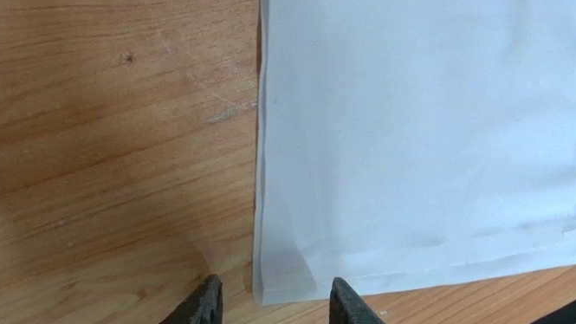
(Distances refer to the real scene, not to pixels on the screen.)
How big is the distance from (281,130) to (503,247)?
9.6cm

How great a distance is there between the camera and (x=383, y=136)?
0.513 ft

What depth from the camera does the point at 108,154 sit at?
128mm

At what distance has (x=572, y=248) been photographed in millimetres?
206

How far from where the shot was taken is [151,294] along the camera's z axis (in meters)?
0.143

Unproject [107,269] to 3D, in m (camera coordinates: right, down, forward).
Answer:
(-0.045, 0.027, 0.136)

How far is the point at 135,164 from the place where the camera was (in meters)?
0.131

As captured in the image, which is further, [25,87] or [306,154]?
[306,154]

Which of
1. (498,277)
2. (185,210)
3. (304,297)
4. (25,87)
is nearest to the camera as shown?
(25,87)

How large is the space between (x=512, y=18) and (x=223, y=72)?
8.4 cm

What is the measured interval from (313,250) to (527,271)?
0.298 ft

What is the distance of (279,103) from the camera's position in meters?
0.141

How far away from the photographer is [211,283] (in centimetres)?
13.9

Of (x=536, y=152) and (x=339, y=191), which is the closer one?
(x=339, y=191)

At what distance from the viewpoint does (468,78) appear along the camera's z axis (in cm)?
16.2

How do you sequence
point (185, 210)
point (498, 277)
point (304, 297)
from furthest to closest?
point (498, 277)
point (304, 297)
point (185, 210)

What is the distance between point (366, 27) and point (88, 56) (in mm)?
67

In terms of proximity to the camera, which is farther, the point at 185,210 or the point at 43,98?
the point at 185,210

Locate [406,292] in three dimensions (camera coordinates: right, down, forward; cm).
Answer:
(3.8, 4.2, 17.9)

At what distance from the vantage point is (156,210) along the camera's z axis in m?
0.137

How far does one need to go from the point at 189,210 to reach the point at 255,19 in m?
0.048

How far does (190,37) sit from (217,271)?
61 mm

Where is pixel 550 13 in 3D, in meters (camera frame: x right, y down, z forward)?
(0.075, -0.042, 0.166)
